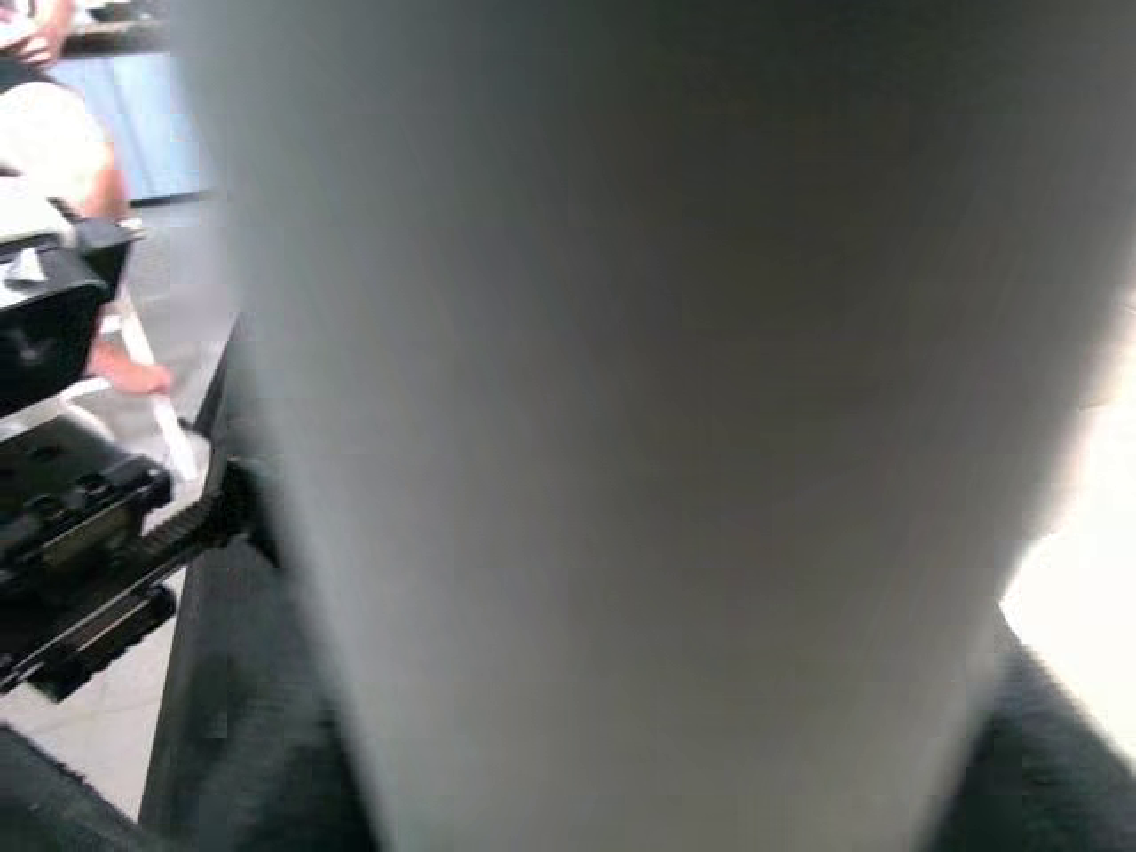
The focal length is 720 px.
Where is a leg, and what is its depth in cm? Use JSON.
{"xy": [657, 426], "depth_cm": 4.5}
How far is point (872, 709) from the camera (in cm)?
5.5
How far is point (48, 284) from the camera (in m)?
0.136
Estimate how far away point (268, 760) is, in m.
0.064
